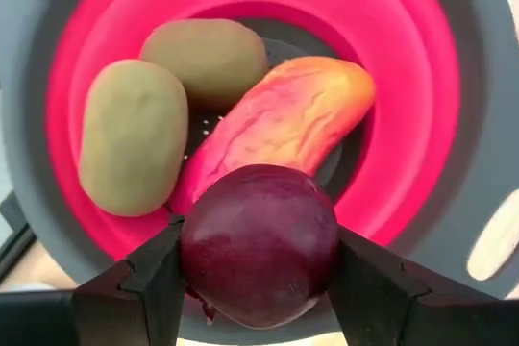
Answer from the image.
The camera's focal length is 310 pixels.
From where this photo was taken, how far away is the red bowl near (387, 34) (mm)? 144 mm
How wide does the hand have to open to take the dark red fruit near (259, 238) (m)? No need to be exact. 0.04 m
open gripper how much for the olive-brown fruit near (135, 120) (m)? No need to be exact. 0.04 m
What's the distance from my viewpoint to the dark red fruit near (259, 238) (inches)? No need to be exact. 3 in
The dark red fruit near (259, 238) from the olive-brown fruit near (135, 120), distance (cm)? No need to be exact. 7 cm
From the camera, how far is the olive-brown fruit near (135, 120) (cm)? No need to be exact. 13 cm
